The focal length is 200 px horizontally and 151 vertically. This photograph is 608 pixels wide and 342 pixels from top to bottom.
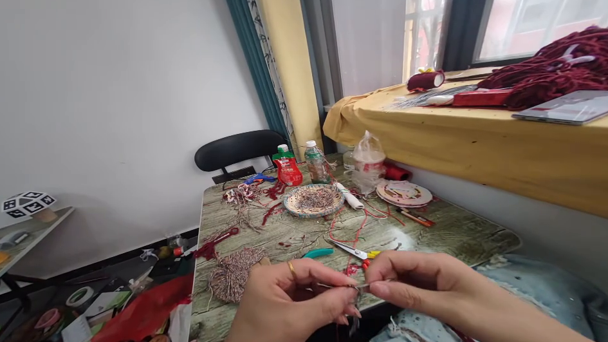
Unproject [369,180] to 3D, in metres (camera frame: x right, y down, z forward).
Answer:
(0.193, 0.035, 0.664)

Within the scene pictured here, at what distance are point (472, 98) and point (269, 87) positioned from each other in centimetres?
69.7

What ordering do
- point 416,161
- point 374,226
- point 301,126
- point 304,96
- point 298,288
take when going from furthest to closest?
point 301,126 > point 304,96 > point 416,161 > point 374,226 > point 298,288

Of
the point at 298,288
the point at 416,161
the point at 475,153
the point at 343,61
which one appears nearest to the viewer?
the point at 298,288

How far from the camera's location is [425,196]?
645 mm

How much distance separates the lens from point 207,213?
2.292ft

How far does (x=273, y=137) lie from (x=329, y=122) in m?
0.328

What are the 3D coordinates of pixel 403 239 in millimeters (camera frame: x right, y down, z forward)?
(223, 207, 528)

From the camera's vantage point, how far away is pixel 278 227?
0.600 metres

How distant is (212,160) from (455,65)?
4.103ft

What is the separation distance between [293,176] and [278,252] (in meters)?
0.352

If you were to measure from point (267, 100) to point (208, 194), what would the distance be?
64.1 cm

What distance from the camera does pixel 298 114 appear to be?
82.7 centimetres

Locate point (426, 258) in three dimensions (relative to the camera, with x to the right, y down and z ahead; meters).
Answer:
(0.094, 0.090, 0.185)

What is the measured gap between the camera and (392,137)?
2.123 feet

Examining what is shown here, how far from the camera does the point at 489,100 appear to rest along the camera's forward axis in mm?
471

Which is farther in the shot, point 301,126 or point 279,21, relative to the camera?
point 301,126

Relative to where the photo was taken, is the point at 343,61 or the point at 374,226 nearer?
the point at 374,226

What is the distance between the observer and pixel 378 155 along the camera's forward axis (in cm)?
66.6

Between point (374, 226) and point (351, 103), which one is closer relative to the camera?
point (374, 226)

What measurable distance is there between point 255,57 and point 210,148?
564mm

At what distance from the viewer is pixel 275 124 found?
1.012 meters

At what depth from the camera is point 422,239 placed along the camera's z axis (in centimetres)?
52.8
